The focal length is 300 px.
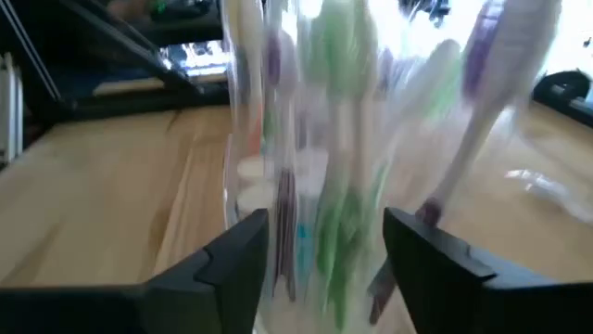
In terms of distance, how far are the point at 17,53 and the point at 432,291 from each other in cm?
56.4

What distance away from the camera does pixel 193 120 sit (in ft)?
1.46

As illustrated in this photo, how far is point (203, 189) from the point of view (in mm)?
312

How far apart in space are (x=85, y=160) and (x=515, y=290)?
0.45m

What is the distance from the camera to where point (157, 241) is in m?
0.26

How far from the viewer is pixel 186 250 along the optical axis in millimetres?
248

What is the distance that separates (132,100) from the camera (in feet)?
1.57

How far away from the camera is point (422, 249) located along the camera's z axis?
78 millimetres

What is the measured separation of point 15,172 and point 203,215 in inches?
10.71

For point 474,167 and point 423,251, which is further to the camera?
point 474,167

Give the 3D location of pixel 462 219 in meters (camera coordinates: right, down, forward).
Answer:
(0.138, 0.045, 0.256)

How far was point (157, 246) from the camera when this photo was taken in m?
0.25

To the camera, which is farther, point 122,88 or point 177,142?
point 122,88

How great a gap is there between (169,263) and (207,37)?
2.478 feet

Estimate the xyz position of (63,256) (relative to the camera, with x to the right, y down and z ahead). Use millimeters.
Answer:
(-202, 76, 250)

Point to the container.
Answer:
(315, 186)

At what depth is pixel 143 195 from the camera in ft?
1.02

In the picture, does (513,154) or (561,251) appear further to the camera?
(513,154)
